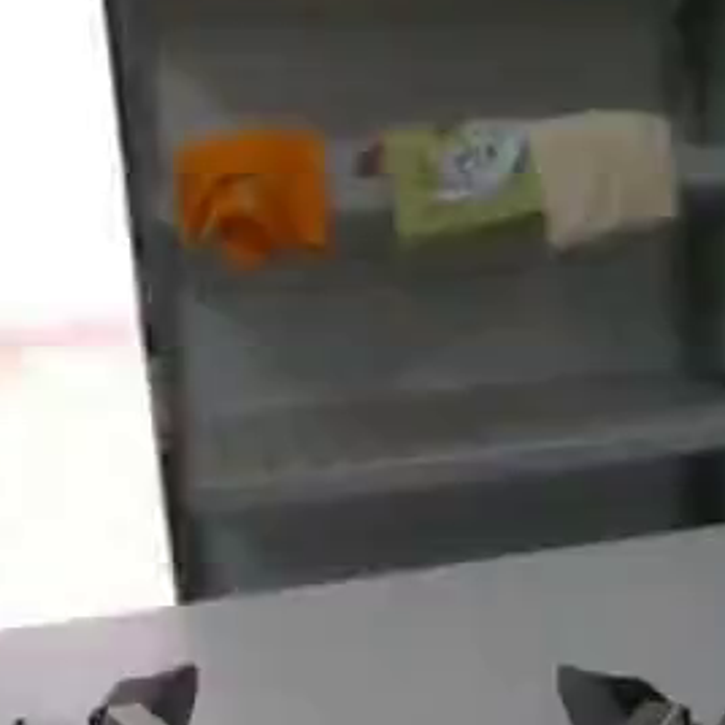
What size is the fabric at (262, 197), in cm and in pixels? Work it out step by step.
Physical size ≈ 18.0 cm
Opposite edges: (179, 202), (327, 194)
Size in pixels = √((327 − 179)² + (202 − 194)²) = 148 px
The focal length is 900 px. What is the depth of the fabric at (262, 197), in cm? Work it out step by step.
Depth = focal length × physical size / size in pixels = 900 × 18.0 / 148 = 109.5 cm
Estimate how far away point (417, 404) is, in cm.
149.2
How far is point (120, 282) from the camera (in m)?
1.624
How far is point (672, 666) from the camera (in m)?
0.486
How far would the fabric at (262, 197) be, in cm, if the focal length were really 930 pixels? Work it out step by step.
Depth = focal length × physical size / size in pixels = 930 × 18.0 / 148 = 113.1 cm
